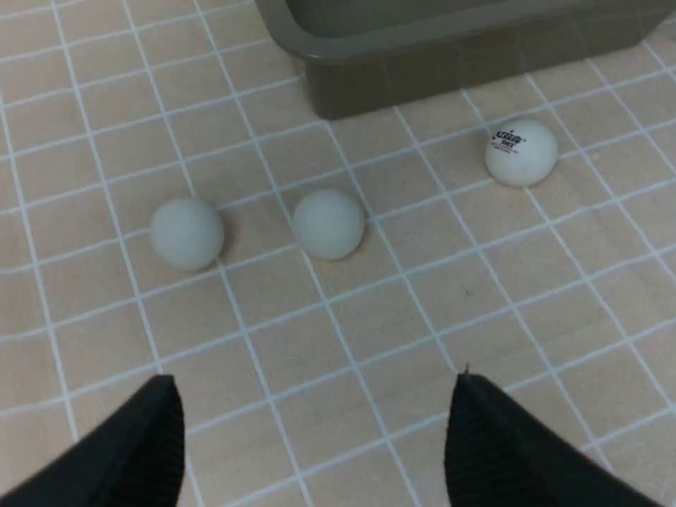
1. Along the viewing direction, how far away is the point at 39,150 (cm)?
37.9cm
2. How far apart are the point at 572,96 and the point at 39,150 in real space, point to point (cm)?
34.1cm
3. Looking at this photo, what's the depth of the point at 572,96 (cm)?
43.0cm
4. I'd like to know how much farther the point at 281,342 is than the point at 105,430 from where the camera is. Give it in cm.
24.2cm
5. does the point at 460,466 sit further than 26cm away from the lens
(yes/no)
No
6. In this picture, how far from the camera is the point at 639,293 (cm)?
36.3cm
